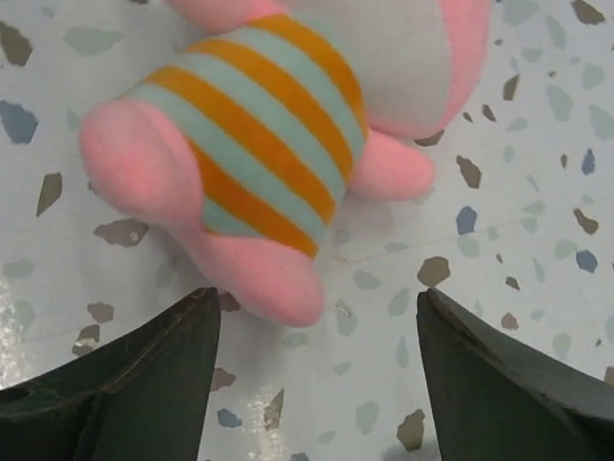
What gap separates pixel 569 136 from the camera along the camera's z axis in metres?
0.29

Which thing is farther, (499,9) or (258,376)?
(499,9)

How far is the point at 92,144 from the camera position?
0.469 ft

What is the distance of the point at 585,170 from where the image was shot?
0.967 feet

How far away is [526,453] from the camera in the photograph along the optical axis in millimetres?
69

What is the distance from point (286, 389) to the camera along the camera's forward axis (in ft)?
0.76

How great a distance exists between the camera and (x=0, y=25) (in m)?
0.21

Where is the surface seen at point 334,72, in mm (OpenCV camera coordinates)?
(9, -54, 178)

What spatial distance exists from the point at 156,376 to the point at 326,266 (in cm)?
15.3

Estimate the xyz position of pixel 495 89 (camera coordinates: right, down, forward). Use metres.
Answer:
(0.102, -0.076, 0.281)

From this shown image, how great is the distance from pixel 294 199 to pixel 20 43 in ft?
0.44

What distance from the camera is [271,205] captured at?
0.574ft

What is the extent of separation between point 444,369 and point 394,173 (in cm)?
11.2

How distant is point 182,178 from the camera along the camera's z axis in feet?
0.51

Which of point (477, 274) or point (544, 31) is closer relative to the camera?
point (477, 274)

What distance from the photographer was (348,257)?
0.811 ft

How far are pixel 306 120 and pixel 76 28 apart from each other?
0.386 ft

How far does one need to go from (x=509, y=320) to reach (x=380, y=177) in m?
0.12

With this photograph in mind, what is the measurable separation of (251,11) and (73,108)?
0.09 meters

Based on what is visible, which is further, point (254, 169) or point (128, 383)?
point (254, 169)

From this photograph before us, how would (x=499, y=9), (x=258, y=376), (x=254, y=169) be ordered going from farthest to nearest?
(x=499, y=9), (x=258, y=376), (x=254, y=169)

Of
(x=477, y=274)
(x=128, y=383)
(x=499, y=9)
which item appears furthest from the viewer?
(x=499, y=9)

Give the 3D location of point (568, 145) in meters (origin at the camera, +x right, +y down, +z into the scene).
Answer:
(0.149, -0.048, 0.293)
